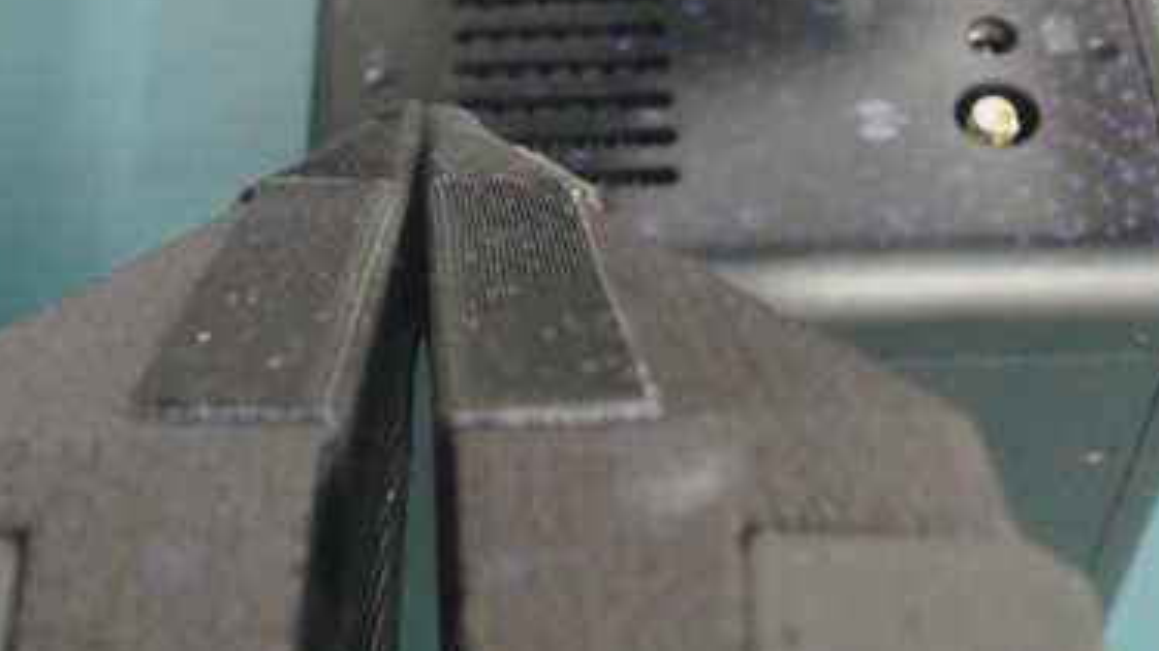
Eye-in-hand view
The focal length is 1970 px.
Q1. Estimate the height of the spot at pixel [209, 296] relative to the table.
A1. 31.5 centimeters

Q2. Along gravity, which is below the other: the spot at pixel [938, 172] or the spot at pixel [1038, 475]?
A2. The spot at pixel [1038, 475]

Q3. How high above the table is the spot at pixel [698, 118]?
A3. 19.2 centimeters

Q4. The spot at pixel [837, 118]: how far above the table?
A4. 19.2 centimeters

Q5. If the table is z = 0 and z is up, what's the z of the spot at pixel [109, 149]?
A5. 0.0 centimeters

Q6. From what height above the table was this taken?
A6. 39.6 centimeters

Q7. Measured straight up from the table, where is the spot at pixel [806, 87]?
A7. 19.2 centimeters

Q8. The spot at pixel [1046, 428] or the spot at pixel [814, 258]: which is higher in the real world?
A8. The spot at pixel [814, 258]

